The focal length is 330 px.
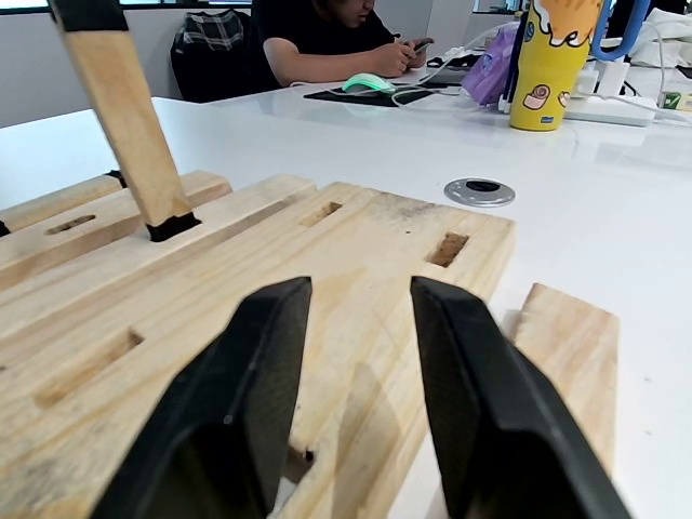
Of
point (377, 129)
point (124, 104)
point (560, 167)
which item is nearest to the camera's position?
point (124, 104)

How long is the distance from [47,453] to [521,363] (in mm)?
128

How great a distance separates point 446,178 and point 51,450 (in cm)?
32.2

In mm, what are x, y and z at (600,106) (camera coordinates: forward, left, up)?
(485, -373, 253)

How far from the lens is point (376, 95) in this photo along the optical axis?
0.704 m

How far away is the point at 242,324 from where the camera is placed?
2.80 inches

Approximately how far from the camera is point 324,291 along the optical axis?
0.149 meters

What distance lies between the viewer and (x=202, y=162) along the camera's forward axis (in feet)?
1.216

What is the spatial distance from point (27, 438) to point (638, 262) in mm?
297

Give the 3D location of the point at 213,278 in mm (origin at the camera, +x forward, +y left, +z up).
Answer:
(159, 66, -1)

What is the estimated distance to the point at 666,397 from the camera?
0.127 m

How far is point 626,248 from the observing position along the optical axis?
0.213 metres

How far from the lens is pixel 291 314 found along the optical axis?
0.276 feet

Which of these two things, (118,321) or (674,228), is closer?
(118,321)

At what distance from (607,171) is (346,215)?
0.965ft

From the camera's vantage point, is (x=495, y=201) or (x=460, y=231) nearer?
(x=460, y=231)

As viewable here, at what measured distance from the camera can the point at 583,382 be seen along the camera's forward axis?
11.5cm

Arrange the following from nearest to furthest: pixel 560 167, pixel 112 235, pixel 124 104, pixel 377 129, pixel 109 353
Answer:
1. pixel 109 353
2. pixel 124 104
3. pixel 112 235
4. pixel 560 167
5. pixel 377 129

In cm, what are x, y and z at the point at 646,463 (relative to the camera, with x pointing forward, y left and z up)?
(10.8, -9.9, -6.2)

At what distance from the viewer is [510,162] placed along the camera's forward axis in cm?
35.2

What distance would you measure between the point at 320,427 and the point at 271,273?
8.4 cm

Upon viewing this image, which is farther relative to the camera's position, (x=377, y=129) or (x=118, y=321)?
(x=377, y=129)

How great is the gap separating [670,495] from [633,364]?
0.055m
